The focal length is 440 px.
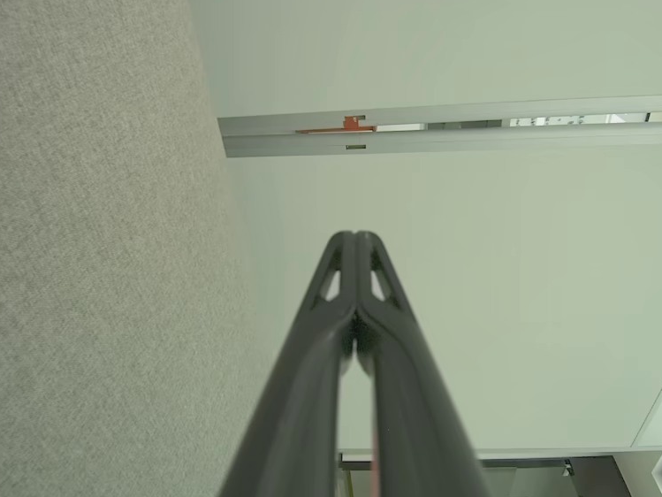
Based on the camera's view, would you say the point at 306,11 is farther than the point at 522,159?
No

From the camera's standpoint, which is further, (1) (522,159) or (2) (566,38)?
(1) (522,159)

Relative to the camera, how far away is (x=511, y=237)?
850 millimetres

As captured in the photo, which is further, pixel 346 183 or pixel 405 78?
pixel 346 183

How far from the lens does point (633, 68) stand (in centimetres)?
63.5

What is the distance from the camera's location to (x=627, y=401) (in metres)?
1.099

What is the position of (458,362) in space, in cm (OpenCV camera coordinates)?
(32.1, 28.3, 107.8)

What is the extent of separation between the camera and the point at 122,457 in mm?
252

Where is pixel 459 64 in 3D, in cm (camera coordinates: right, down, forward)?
(20.6, -29.3, 66.0)

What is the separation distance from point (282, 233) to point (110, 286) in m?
0.646

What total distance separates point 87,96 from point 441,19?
1.857 feet

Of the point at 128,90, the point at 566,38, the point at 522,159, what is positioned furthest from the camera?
the point at 522,159

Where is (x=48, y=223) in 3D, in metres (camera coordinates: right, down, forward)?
(-0.128, -0.011, 0.196)

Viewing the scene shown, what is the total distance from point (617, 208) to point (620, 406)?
62.2 cm

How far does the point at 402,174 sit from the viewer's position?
2.581 feet

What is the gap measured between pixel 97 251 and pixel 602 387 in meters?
1.230

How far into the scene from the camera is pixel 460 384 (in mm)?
1122

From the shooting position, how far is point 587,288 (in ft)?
2.991

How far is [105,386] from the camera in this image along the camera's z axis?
23.6cm

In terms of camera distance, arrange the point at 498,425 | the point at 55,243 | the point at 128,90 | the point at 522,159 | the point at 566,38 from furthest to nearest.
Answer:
the point at 498,425 → the point at 522,159 → the point at 566,38 → the point at 128,90 → the point at 55,243

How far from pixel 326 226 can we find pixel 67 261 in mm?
668

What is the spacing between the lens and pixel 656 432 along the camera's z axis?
116.8 cm

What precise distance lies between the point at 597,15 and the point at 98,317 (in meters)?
0.740
